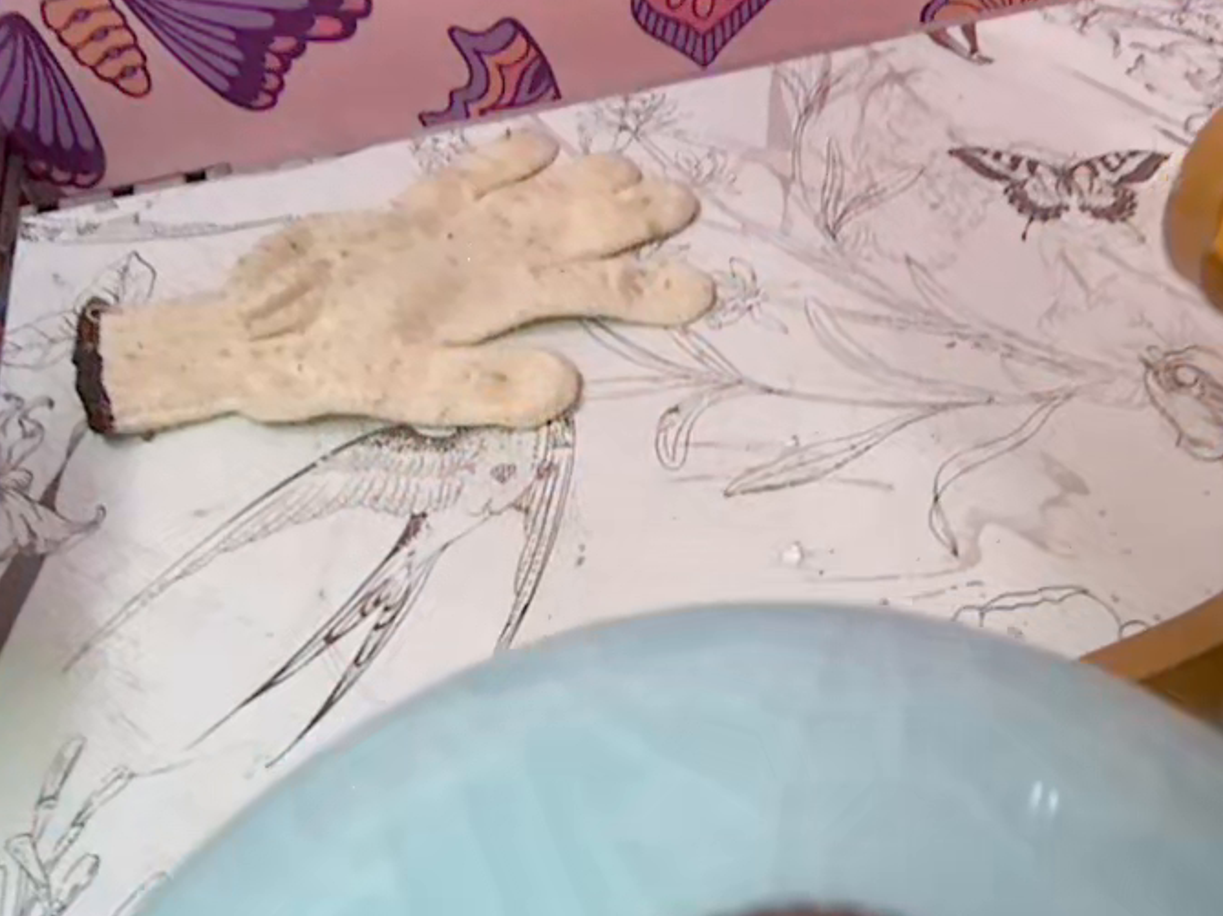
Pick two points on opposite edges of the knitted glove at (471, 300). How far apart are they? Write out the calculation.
Actual span: about 20.5 cm
Opposite edges: (157, 433), (699, 205)
Span in the image = sqrt((699 - 157)^2 + (433 - 205)^2) = 588 px
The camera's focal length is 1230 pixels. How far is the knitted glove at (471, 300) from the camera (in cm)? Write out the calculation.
Distance = focal length * actual span / span in the image = 1230 * 20.5 / 588 = 42.9 cm
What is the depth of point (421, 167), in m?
0.518
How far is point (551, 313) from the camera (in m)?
0.434
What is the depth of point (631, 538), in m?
0.365
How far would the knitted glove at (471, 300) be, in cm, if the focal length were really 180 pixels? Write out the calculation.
Distance = focal length * actual span / span in the image = 180 * 20.5 / 588 = 6.3 cm
